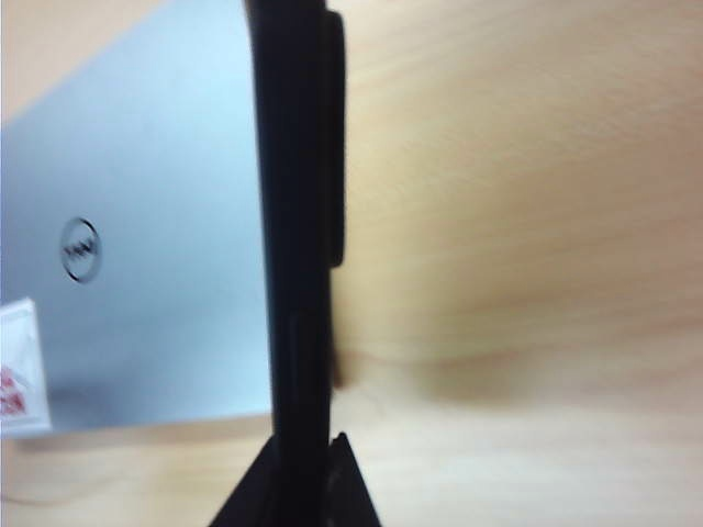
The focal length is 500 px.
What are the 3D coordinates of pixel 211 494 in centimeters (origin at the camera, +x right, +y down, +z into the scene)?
(-8.4, 13.4, 28.8)

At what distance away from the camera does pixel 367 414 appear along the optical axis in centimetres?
23.5

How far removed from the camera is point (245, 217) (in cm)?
24.4

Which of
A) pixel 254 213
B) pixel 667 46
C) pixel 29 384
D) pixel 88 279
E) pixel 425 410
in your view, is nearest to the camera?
pixel 667 46

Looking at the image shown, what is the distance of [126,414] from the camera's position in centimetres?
29.5

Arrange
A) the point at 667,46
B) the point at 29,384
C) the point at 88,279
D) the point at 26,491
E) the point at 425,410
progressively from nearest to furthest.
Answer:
the point at 667,46 → the point at 425,410 → the point at 88,279 → the point at 29,384 → the point at 26,491

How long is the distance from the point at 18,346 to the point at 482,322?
32.8cm

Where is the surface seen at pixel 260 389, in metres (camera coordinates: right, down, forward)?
(-0.047, 0.062, 0.243)

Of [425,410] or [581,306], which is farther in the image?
[425,410]

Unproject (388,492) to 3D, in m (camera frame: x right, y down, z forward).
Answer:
(0.014, 0.106, 0.230)

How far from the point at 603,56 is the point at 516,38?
0.109 ft

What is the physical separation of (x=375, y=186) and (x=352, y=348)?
0.254ft

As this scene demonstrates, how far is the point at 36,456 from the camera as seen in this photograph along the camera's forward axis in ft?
1.253

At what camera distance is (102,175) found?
0.301m

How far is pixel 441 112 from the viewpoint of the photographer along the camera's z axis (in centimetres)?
21.2

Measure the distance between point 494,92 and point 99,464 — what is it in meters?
0.339

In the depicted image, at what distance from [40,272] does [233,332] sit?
6.97 inches

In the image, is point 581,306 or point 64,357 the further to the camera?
point 64,357

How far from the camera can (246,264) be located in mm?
244

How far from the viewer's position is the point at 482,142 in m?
0.203

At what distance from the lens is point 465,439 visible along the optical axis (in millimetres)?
211

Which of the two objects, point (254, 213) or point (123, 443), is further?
point (123, 443)

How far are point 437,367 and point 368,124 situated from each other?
11.4 cm
